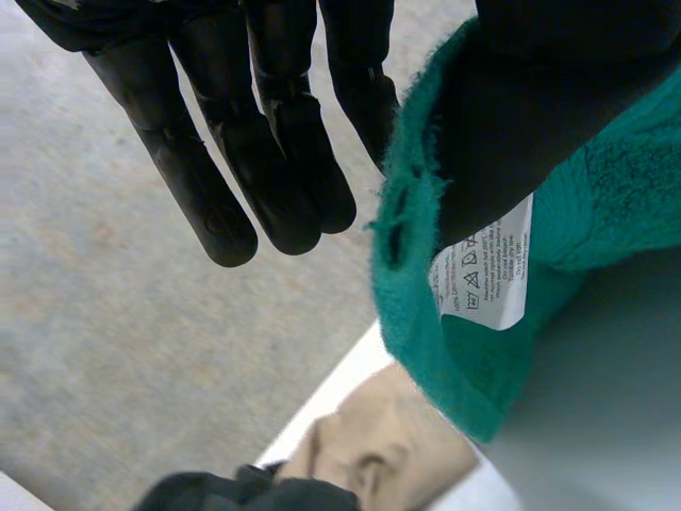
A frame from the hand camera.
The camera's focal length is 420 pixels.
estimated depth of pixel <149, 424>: 62 centimeters
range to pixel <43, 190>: 60 centimeters
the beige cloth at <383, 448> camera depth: 32 centimeters
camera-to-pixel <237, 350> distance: 66 centimeters
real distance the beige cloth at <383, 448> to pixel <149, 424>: 45 centimeters
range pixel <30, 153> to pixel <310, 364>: 52 centimeters
